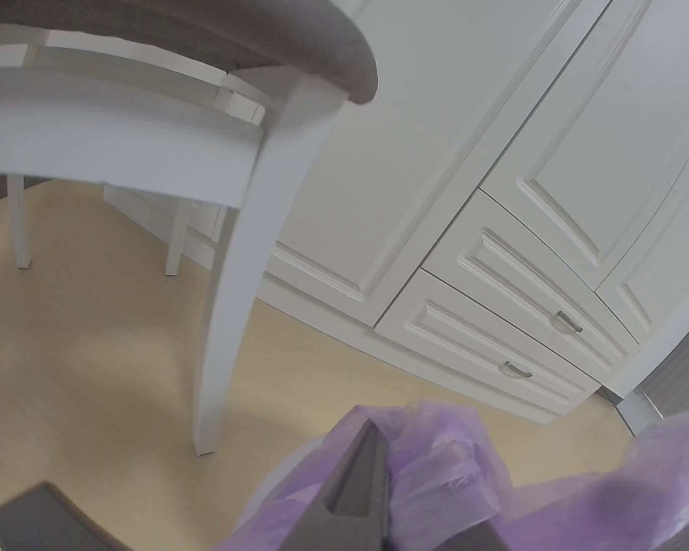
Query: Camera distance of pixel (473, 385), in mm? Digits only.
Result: 593
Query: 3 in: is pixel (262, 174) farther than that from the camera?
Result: Yes
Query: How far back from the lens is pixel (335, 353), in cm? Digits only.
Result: 56.1
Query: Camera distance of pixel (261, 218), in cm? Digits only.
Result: 12.9
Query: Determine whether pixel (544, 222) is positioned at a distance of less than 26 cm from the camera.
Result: No
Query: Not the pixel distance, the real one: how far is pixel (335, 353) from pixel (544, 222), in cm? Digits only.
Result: 51.8
